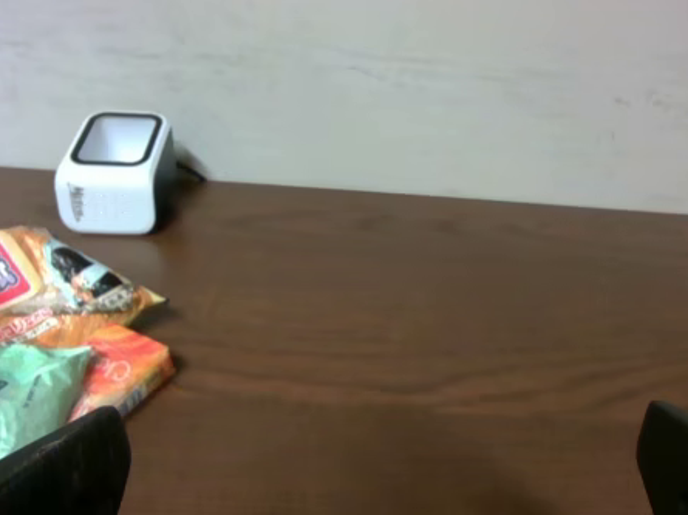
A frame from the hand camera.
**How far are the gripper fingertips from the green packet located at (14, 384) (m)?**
0.235 metres, roughly.

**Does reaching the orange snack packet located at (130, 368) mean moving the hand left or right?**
My answer: left.

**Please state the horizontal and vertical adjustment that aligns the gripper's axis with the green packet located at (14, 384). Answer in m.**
The alignment correction needed for the green packet located at (14, 384) in the tool frame is 0.180 metres to the left and 0.082 metres down.

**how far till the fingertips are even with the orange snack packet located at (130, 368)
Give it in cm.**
16.9 centimetres or so.

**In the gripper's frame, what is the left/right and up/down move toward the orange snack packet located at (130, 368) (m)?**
It's 0.144 metres to the left and 0.101 metres down in the gripper's frame.

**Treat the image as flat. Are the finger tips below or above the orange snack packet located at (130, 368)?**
The finger tips appear below the orange snack packet located at (130, 368) in the image.

